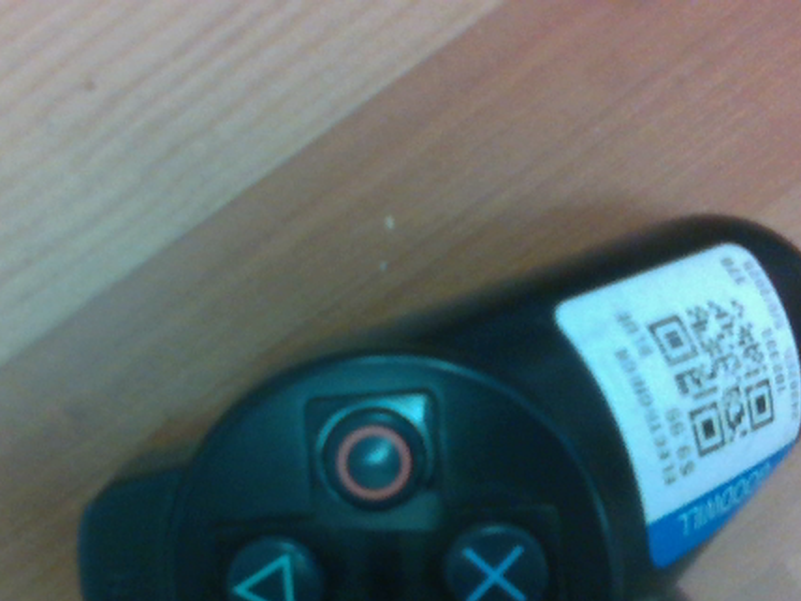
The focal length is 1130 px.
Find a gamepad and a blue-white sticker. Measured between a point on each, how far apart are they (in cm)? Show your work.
Gamepad: pixel (416, 557), depth ≈ 10.7 cm
Blue-white sticker: pixel (685, 345), depth ≈ 11.3 cm
Gap across the image ≈ 3.4 cm
Depth gap = 11.3 − 10.7 = 0.6 cm
Straight-line distance = √(gap across the image² + depth gap²) = √(3.4² + 0.6²) = 3.5 cm
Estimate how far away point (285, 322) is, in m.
0.144
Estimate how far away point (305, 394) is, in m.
0.108
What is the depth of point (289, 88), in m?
0.142
